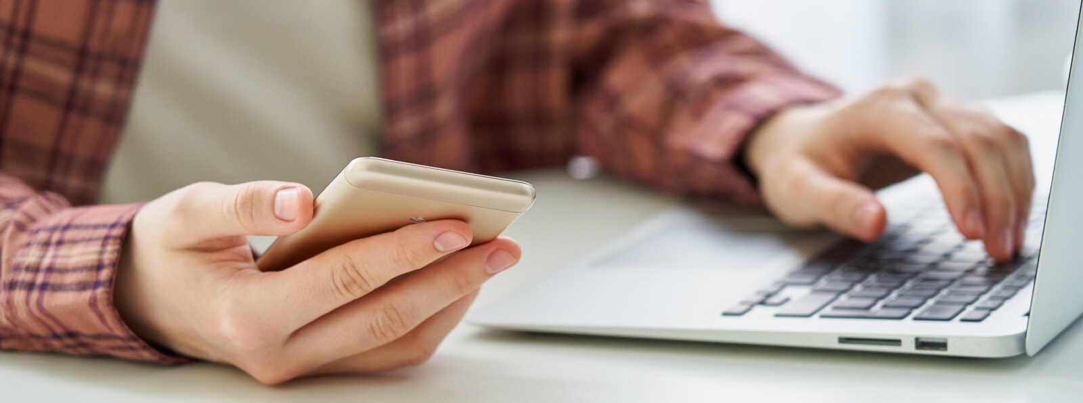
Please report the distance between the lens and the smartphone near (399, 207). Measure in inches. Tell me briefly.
The depth of the smartphone near (399, 207) is 13.4 in.
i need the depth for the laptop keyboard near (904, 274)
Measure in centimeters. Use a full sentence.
From the lens, the laptop keyboard near (904, 274) is about 46.1 cm away.
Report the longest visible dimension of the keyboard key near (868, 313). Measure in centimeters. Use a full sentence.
The maximum extent of the keyboard key near (868, 313) is roughly 3.5 cm.
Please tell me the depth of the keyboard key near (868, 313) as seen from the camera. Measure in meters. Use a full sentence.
The range from the camera to the keyboard key near (868, 313) is 0.403 m.
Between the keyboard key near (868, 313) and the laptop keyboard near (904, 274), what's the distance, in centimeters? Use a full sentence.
Measured point to point, the keyboard key near (868, 313) and the laptop keyboard near (904, 274) are 6.9 cm apart.
